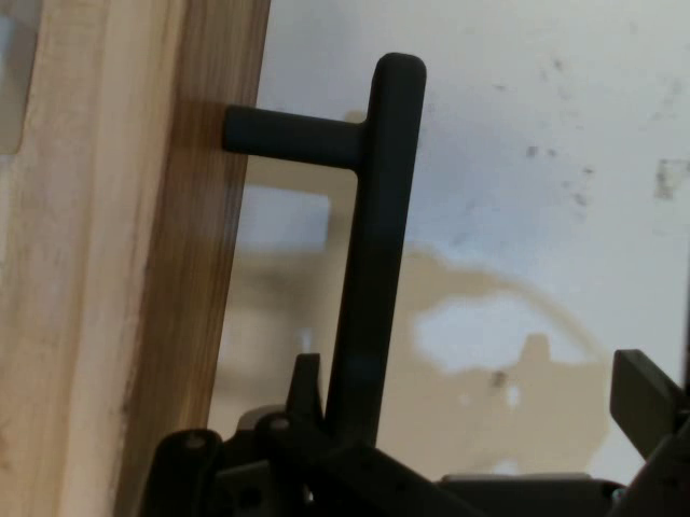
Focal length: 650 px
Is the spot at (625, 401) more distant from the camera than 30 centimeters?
no
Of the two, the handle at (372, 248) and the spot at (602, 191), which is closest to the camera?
the handle at (372, 248)
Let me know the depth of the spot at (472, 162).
25.4 centimeters
